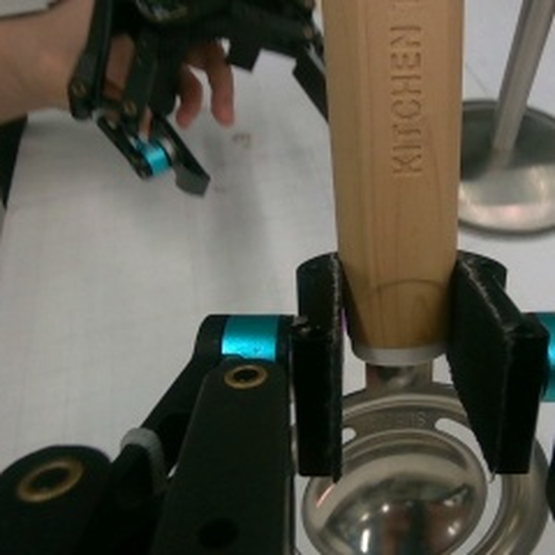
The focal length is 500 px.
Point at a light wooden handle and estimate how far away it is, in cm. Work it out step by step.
Position in the image: (394, 49)
Edges: (334, 182), (459, 182)
Span in the image = 459 - 334 = 125 px
True span: about 2.2 cm
Depth = focal length * true span / span in the image = 500 * 2.2 / 125 = 8.8 cm
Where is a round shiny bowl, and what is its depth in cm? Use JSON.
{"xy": [415, 502], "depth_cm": 9.8}
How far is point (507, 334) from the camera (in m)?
0.071
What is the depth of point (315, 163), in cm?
36.4
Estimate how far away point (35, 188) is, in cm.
35.4
